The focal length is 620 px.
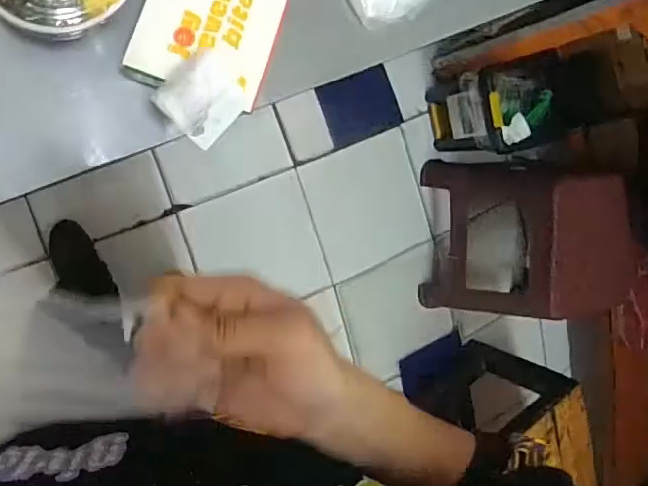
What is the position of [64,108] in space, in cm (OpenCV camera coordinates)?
(-21.7, -11.3, 47.4)

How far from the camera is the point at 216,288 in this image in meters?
0.27

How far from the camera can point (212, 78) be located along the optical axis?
0.45 m

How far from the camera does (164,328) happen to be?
25.0 centimetres

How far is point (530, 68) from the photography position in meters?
1.35

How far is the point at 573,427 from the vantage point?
4.173 ft

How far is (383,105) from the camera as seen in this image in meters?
1.48

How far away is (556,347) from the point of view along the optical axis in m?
1.73

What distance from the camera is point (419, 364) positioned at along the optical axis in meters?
1.60

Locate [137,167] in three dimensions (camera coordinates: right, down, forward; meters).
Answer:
(-0.403, -0.162, 1.273)

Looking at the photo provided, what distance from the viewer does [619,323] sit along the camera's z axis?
1505mm

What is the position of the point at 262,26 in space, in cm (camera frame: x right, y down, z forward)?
(-4.3, -16.8, 46.2)
